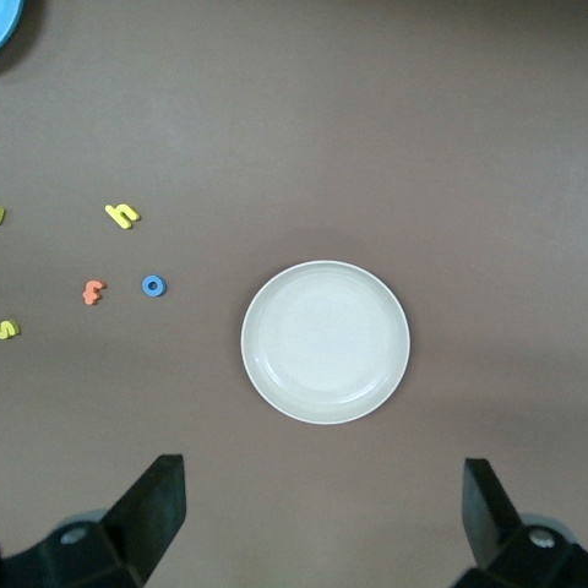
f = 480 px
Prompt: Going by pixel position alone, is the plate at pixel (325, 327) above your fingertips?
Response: yes

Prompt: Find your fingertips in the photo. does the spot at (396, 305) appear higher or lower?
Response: higher

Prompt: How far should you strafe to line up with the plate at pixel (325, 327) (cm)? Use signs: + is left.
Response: 2.7

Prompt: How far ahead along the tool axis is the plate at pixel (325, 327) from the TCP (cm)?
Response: 41.0

